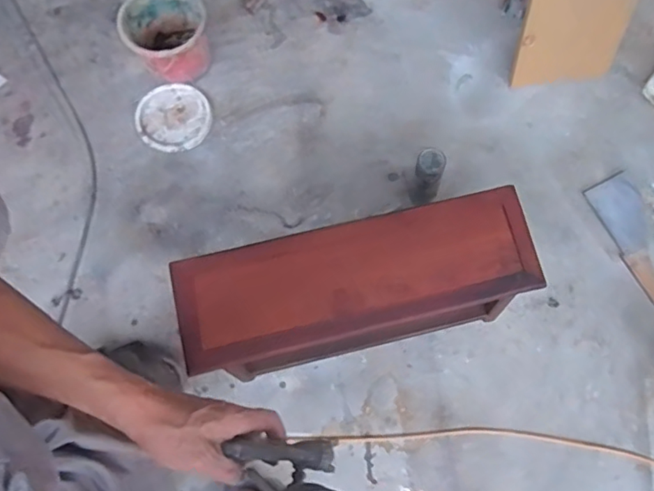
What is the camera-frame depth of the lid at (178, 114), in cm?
148.0
